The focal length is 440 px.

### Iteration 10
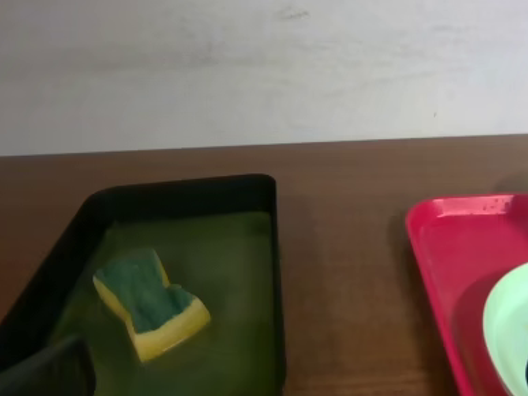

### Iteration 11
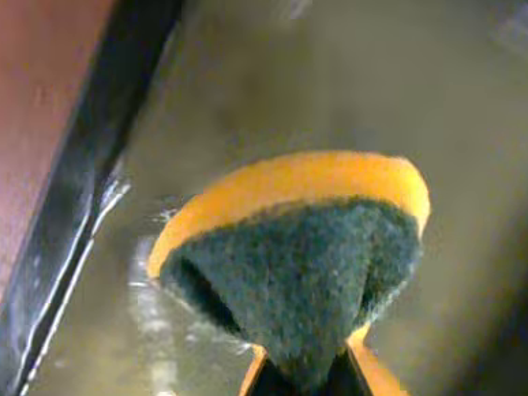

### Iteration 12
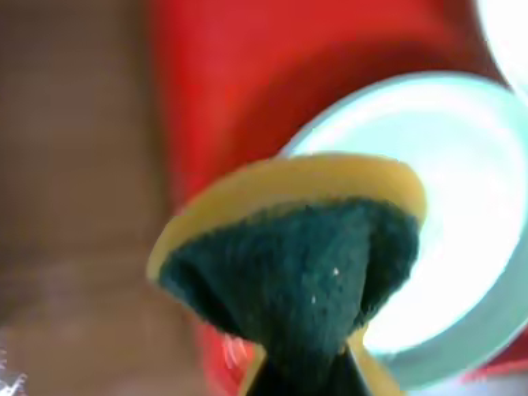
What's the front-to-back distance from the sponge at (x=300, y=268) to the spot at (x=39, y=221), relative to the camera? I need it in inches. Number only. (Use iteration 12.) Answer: 5.8
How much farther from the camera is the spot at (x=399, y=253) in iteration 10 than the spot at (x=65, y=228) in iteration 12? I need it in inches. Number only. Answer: 6.6
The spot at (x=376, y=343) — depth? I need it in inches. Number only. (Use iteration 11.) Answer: 7.3
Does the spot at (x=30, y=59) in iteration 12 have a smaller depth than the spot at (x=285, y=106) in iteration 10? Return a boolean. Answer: True
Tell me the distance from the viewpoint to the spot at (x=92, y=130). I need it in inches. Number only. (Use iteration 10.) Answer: 26.2
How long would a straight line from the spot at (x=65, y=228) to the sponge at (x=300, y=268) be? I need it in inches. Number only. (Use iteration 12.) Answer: 7.1
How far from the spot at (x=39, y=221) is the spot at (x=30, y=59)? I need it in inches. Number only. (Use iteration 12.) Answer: 2.9
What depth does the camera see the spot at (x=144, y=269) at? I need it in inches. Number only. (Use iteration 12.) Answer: 9.2
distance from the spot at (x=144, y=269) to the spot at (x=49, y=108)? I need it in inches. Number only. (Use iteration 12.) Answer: 3.4
